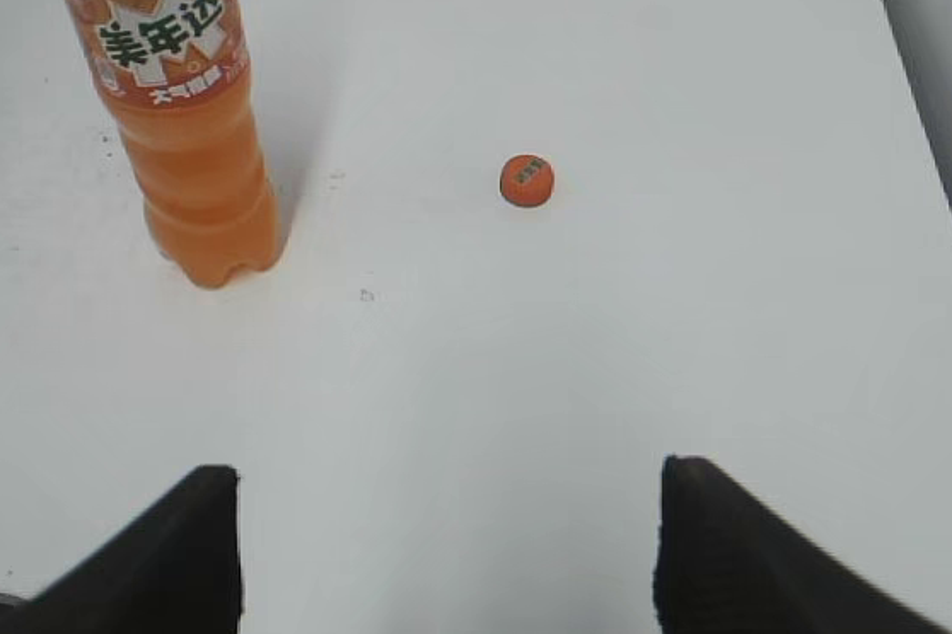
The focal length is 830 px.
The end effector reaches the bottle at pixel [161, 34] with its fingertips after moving 9.9 centimeters to the left, 5.2 centimeters up and 22.0 centimeters forward.
